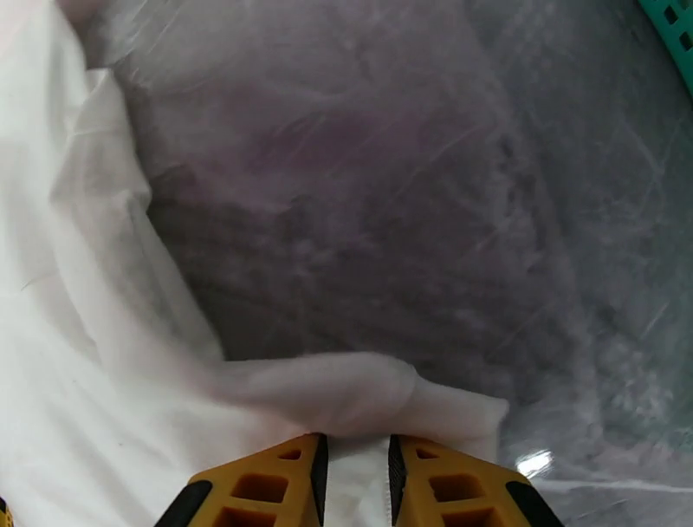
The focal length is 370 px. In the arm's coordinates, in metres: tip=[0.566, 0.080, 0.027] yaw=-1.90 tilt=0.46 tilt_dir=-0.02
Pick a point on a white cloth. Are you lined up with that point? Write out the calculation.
White cloth: pixel (346, 390)
Where the gripper would land: (366, 442)
Gap right in the picture ≈ -0.005 m
Gap up in the picture ≈ 0.017 m
Picture right, in the arm's axes = (cos(yaw), sin(yaw)) = (cos(-1.90), sin(-1.90)) = (-0.323, -0.946)
Picture up, in the arm's axes = (-sin(yaw), cos(yaw)) = (0.946, -0.323)
Move = gap right × picture right + gap up × picture up = -0.005 × (-0.323, -0.946) + 0.017 × (0.946, -0.323) = (0.018, -0.001) m
New position = tip + move = (0.566, 0.080) + (0.018, -0.001) = (0.584, 0.079) m
Distance to move = √(0.018² + (-0.001)²) = 0.018 m
Lined up (within 0.02 m)? 0.018 < 0.02, so yes
